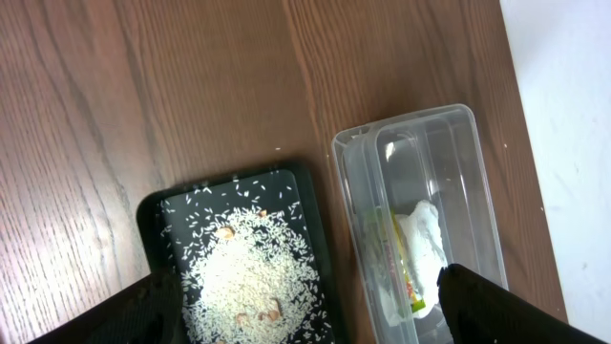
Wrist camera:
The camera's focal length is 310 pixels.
Query: Does the end effector have to travel left to line up with the crumpled white paper napkin at [426, 229]?
a) Yes
b) No
Result: b
Query: Let me know the depth of the crumpled white paper napkin at [426, 229].
a) 34.0 inches
b) 23.6 inches
c) 16.4 inches
d) 49.0 inches
Result: c
